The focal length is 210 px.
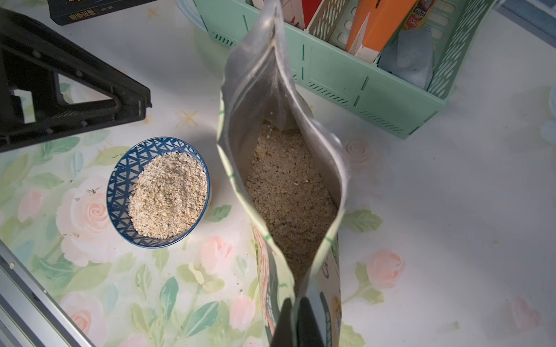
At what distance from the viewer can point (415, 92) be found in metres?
0.220

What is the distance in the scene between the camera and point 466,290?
0.253 meters

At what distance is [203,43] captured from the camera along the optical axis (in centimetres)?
36.1

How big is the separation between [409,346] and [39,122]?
0.382 meters

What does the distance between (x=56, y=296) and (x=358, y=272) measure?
405 mm

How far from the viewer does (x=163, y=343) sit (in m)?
0.274

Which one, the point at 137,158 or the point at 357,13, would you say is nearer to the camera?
the point at 137,158

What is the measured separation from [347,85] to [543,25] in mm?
356

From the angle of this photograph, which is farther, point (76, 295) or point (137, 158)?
point (76, 295)

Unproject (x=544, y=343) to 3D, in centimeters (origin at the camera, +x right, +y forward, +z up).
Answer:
(32.8, 23.3, -19.4)

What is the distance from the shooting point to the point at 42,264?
0.311 metres

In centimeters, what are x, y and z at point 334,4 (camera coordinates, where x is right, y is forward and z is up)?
(7.5, 28.4, 20.3)

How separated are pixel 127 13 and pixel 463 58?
19.38 inches

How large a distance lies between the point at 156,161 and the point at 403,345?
0.374m

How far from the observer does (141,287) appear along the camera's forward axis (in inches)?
11.47

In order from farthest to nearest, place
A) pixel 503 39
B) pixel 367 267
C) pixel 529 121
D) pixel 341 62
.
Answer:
pixel 503 39
pixel 529 121
pixel 367 267
pixel 341 62

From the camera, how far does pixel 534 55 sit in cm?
30.7

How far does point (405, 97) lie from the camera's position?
23.3 centimetres

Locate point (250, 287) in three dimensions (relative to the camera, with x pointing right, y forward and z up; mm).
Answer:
(-35, 278, -140)

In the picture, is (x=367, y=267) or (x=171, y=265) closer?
(x=367, y=267)

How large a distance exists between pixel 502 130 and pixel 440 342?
0.285 metres

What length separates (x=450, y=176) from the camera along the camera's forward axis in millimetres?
284

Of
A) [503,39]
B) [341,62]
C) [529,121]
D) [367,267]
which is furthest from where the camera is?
[503,39]
